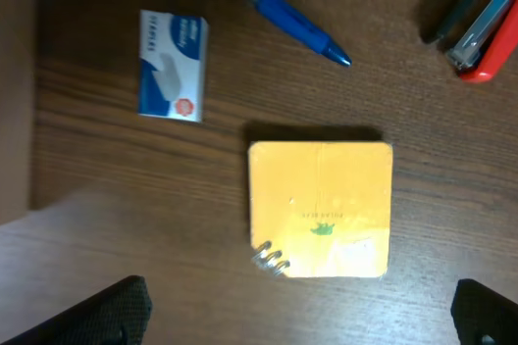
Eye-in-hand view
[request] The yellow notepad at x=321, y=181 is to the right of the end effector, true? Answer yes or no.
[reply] Yes
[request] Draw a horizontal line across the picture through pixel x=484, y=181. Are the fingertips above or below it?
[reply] Below
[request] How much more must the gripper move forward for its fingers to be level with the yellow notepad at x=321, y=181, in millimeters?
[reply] 90 mm
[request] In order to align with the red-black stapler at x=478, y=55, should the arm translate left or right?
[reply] Right
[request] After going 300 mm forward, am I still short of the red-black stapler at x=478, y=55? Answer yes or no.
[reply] No
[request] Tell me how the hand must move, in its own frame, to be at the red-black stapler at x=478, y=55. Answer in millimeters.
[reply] Right 94 mm, up 59 mm, forward 110 mm
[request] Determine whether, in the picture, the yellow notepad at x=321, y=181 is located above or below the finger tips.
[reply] Above
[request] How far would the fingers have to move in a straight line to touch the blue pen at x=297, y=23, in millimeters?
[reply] 135 mm
